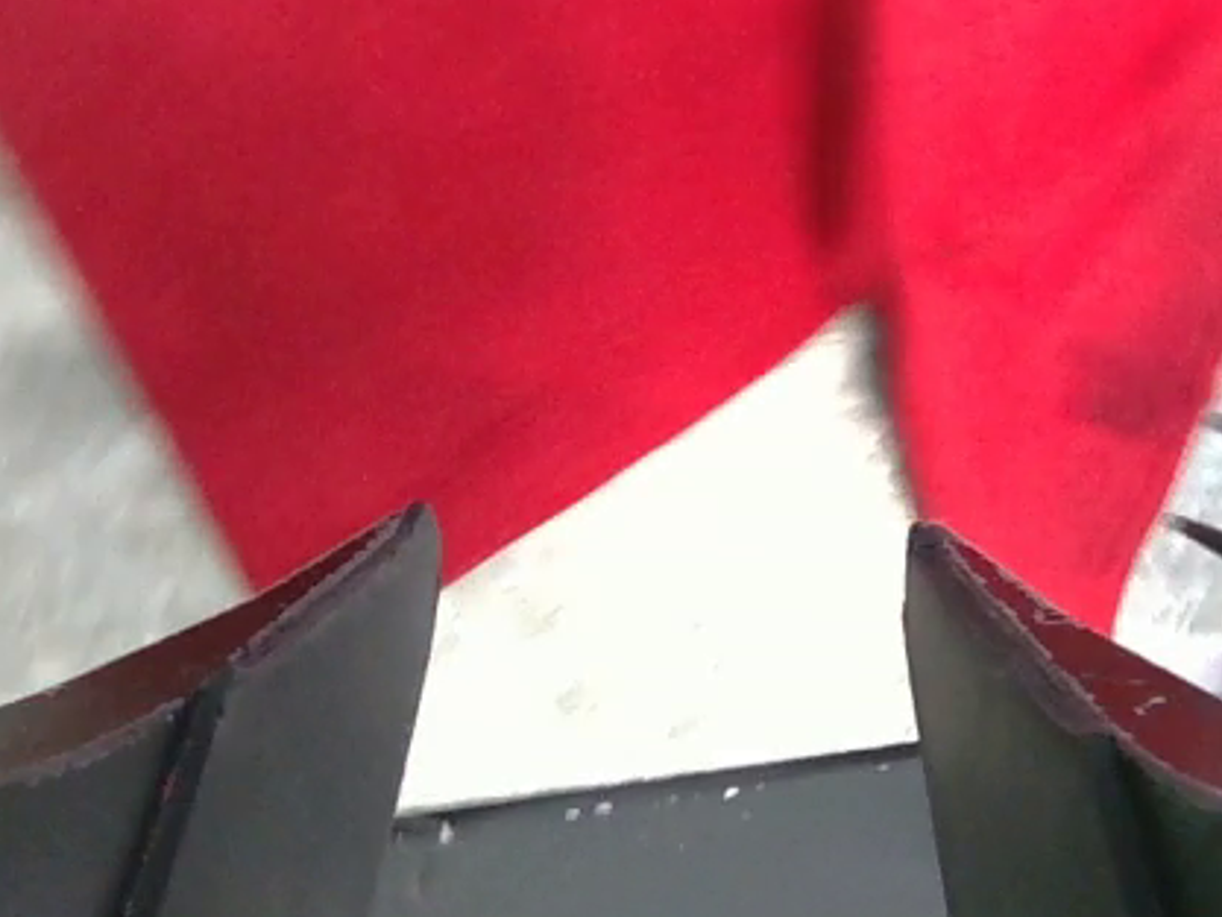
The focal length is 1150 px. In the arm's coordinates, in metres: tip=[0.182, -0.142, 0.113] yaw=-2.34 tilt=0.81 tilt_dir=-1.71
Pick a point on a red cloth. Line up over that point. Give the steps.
Red cloth: pixel (660, 74)
Going straight down, the gripper lands at: (343, 324)
Error right in the image ≈ 0.074 m
Error up in the image ≈ 0.040 m
Image right, in the arm's axes = (cos(yaw), sin(yaw)) = (cos(-2.34), sin(-2.34)) = (-0.696, -0.718)
Image up, in the arm's axes = (-sin(yaw), cos(yaw)) = (0.718, -0.696)
Move = error right × image right + error up × image up = 0.074 × (-0.696, -0.718) + 0.040 × (0.718, -0.696) = (-0.023, -0.081) m
Goal = tip + move = (0.182, -0.142) + (-0.023, -0.081) = (0.159, -0.223) m
Length of the move = √((-0.023)² + (-0.081)²) = 0.084 m
Lined up before moving (within 0.02 m)? 0.084 ≥ 0.02, so no
